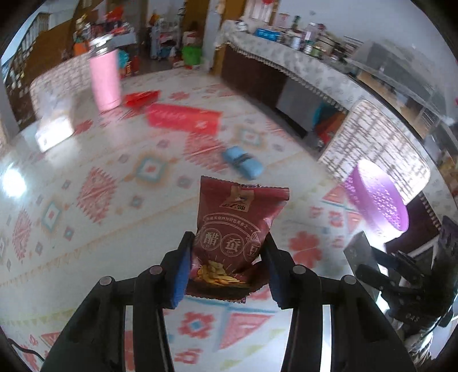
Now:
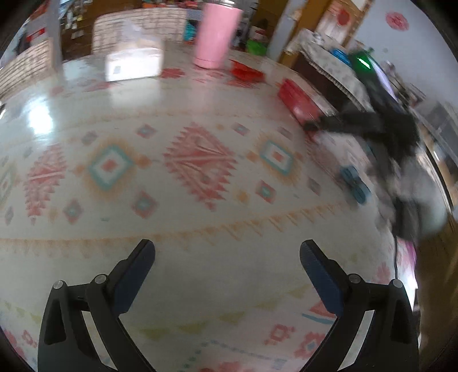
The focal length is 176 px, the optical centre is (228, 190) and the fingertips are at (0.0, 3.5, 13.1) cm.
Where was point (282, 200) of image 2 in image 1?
[149, 204]
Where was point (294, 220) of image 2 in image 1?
[159, 217]
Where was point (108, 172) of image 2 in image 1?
[51, 219]
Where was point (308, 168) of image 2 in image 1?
[181, 168]
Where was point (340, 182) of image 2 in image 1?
[223, 166]
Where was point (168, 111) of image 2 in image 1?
[78, 163]
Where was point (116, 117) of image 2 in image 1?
[51, 180]
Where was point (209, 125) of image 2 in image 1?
[103, 164]
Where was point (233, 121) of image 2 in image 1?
[120, 153]
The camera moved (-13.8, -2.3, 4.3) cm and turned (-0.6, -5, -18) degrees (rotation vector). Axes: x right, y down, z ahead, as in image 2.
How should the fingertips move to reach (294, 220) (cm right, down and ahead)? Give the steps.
Same point in image 1: (159, 217)
Lens distortion: too large to triangulate
Depth by eye ≈ 16.5 cm
Right of the camera ≈ 6.6 cm
Down from the camera ≈ 3.0 cm
Offset = (right, down, depth) − fingertips = (6.6, 3.0, 16.5) − (0.0, 3.5, 13.1) = (6.6, -0.5, 3.4) cm
Would the fingertips close on that exact spot? no
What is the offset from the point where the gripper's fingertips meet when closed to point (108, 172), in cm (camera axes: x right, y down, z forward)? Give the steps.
Same point in image 1: (51, 219)
Lens distortion: too large to triangulate
Depth by eye ≈ 13.8 cm
Right of the camera ≈ -11.3 cm
Down from the camera ≈ -1.7 cm
Offset = (right, down, depth) − fingertips = (-11.3, -1.7, 13.8) − (0.0, 3.5, 13.1) = (-11.3, -5.2, 0.7) cm
Would the fingertips close on that exact spot? no
